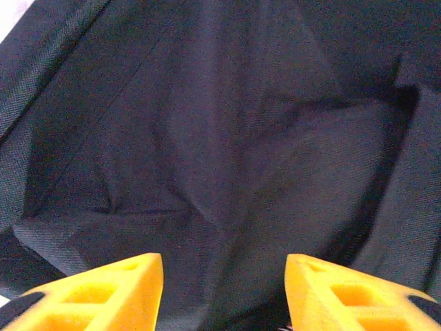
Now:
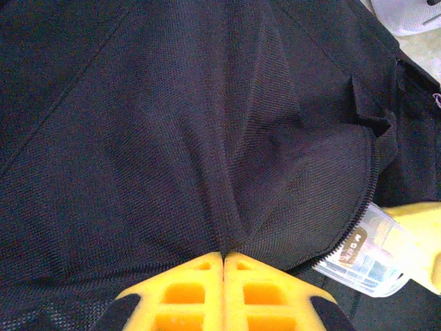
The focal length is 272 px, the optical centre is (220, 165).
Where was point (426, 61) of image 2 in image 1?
out of view
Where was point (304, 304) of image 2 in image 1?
on the gripper
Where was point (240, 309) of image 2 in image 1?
on the gripper
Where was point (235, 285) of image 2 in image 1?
on the gripper
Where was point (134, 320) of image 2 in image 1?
on the gripper
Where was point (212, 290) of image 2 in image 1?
on the gripper
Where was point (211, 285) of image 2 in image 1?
on the gripper
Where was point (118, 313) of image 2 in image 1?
on the gripper
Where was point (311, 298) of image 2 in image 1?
on the gripper
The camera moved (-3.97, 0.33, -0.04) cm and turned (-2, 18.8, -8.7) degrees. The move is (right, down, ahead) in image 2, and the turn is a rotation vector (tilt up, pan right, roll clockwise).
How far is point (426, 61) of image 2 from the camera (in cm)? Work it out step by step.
In image 1: out of view, so can't triangulate
Estimated depth ~ 33.6 cm
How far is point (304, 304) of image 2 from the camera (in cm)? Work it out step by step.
In image 1: it moves with the camera, so can't triangulate
Estimated depth ~ 6.0 cm
